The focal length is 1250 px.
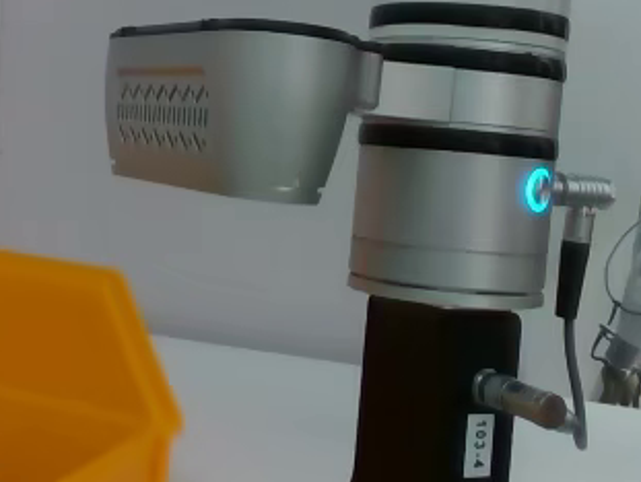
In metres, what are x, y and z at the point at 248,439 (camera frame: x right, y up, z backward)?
(-0.040, -0.111, -0.707)

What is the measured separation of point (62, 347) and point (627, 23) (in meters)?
1.998

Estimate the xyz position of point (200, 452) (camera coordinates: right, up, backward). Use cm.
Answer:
(-6.4, -11.3, -68.2)

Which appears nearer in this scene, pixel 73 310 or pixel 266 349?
pixel 73 310

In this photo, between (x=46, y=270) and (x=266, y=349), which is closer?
(x=46, y=270)

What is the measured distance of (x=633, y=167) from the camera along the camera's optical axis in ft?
7.926

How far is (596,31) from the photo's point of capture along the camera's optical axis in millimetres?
2379

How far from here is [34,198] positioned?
0.909m

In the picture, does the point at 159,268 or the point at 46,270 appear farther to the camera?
the point at 159,268

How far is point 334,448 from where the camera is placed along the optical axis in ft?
2.309

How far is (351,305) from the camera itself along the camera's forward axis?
2.878ft

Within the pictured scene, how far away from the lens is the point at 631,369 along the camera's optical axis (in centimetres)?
204.5

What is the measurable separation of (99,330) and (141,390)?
3.1 cm

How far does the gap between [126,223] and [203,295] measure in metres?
0.076

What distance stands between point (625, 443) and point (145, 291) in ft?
1.139

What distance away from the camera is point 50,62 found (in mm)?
888

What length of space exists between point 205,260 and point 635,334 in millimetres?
1286

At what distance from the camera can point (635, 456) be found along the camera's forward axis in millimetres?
738

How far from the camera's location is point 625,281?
2.091 m

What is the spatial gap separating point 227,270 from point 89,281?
13.87 inches

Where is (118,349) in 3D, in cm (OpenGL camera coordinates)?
(-8.7, -4.7, -54.0)
